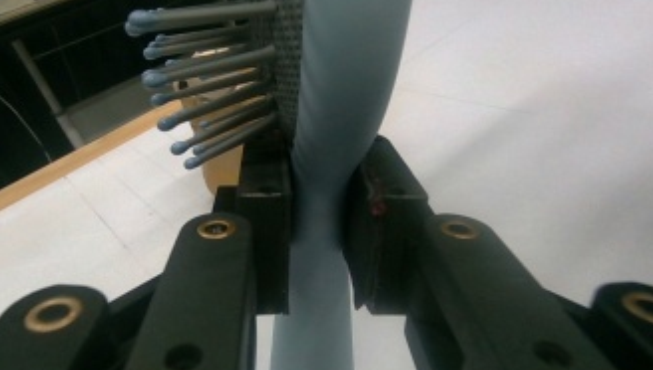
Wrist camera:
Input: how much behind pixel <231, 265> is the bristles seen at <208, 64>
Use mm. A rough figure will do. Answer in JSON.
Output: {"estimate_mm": 26}
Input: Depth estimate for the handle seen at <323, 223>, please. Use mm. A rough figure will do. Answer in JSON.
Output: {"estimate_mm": 97}
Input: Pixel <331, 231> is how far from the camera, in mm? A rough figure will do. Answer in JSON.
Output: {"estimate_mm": 98}
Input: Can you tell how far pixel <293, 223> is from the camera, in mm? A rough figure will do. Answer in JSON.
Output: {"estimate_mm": 97}
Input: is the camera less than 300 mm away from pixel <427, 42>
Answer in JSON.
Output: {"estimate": false}
